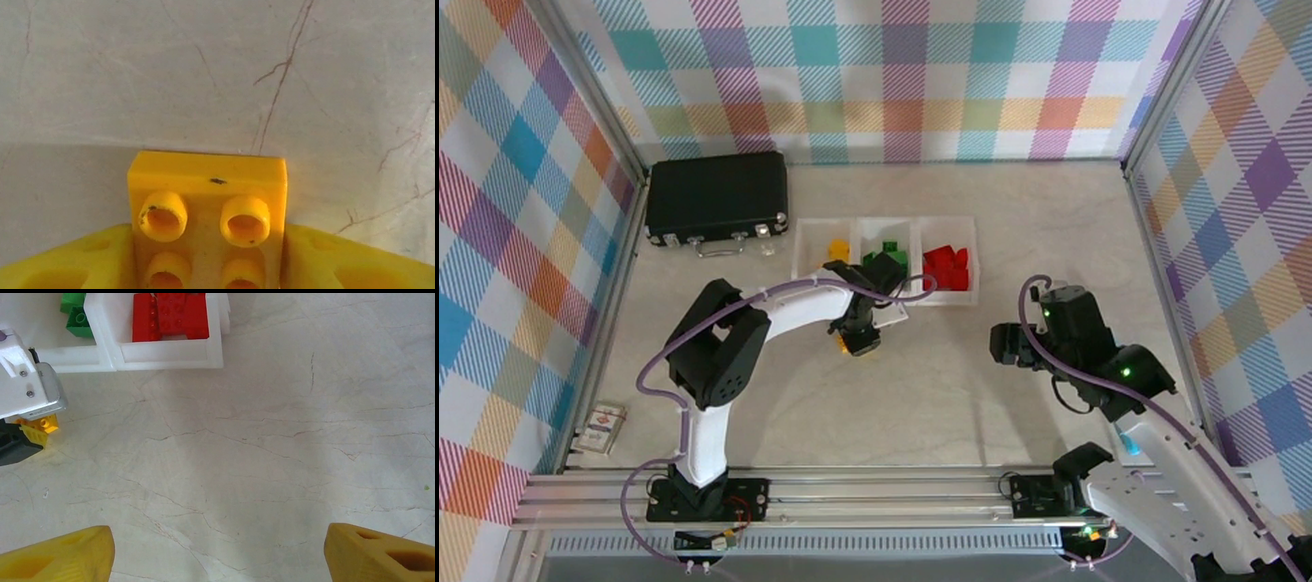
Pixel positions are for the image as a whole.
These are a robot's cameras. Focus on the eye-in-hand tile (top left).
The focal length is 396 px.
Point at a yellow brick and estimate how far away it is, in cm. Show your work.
Location: (207, 241)
Edge pixels: (134, 243), (282, 243)
Size in the image = 282 - 134 = 148 px
Actual size: about 3.1 cm
Depth = focal length * actual size / size in the image = 396 * 3.1 / 148 = 8.3 cm
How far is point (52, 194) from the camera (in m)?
0.098
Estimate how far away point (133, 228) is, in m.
0.082
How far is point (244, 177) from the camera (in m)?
0.075
